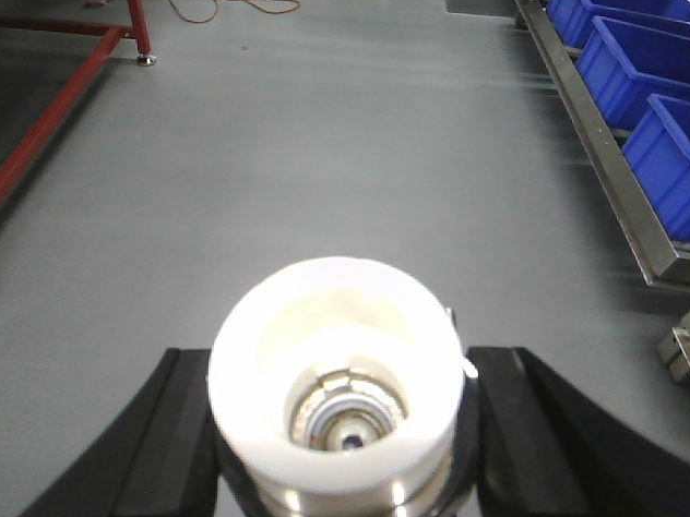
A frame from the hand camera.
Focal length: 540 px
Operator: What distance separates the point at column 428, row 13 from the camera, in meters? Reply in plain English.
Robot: The image puts the point at column 428, row 13 at a depth of 2.47 meters.
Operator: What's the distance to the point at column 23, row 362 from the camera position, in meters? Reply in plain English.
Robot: Along the camera's viewing axis, the point at column 23, row 362 is 1.31 meters out.
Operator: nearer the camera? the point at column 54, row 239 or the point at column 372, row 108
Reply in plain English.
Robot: Of the point at column 54, row 239 and the point at column 372, row 108, the one in front from the camera's view is the point at column 54, row 239.
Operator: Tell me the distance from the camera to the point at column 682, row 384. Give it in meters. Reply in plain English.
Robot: As far as I can tell, the point at column 682, row 384 is 1.36 meters from the camera.
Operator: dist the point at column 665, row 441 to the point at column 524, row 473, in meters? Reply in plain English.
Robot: The distance separating the point at column 665, row 441 and the point at column 524, row 473 is roughly 1.42 meters.
